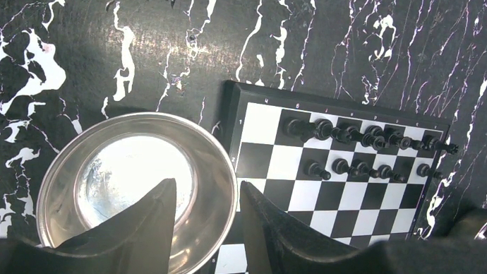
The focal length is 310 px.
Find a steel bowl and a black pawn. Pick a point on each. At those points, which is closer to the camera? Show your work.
Steel bowl: pixel (142, 148), depth: about 23.8 cm
Black pawn: pixel (315, 171), depth: about 28.8 cm
Depths: 23.8 < 28.8
Answer: steel bowl
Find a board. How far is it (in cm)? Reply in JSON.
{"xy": [361, 208], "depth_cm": 33.0}
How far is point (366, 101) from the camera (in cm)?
31.3
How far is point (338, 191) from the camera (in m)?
0.310
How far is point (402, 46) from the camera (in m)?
0.310
